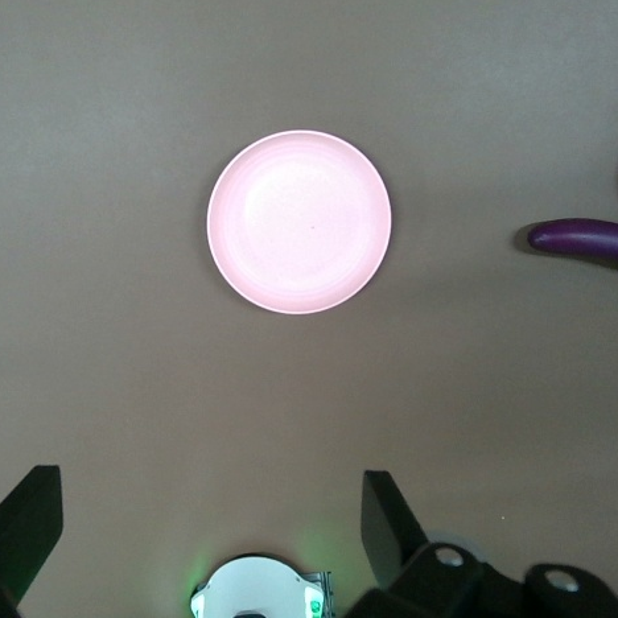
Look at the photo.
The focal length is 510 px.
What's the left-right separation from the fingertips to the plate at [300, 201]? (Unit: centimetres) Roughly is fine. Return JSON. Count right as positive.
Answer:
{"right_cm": 7}
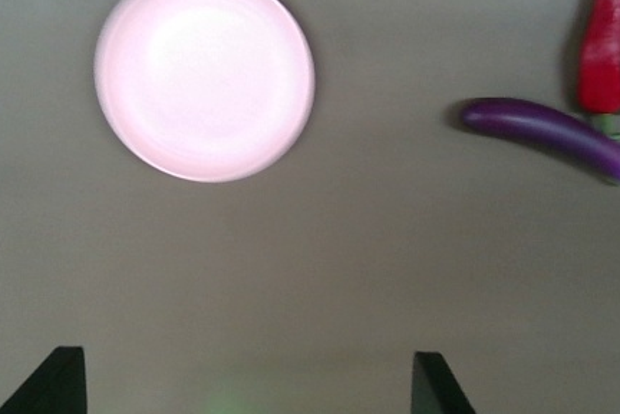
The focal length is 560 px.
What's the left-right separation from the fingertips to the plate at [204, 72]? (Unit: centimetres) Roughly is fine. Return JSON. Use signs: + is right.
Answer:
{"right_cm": -7}
